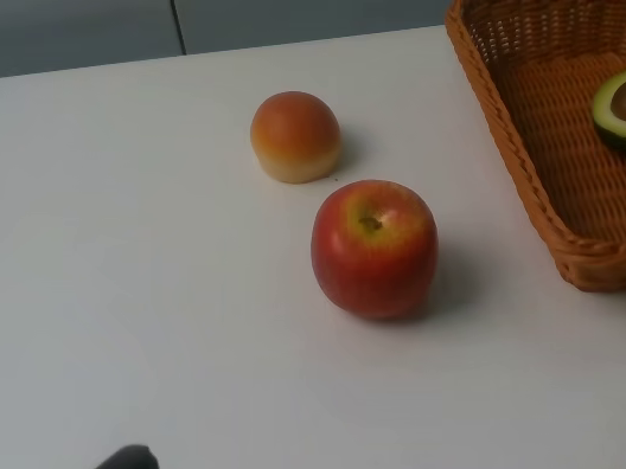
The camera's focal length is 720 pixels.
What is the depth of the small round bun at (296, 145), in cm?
52.4
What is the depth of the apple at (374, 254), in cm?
45.1
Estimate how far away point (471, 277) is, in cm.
49.6
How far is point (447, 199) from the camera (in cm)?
54.3
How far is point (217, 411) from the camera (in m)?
0.431
